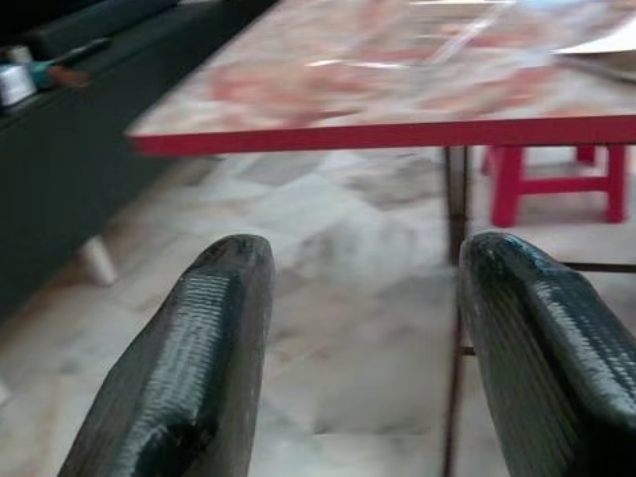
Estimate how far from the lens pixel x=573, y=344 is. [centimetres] I'd say 6 cm.
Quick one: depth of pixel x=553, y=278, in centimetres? Depth: 7 cm.
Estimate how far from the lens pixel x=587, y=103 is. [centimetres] I'd estimate 34 cm.
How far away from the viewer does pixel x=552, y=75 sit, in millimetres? I'd estimate 380 mm.
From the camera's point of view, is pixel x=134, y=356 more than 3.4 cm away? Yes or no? yes
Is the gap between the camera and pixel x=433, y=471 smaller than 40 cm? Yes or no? no
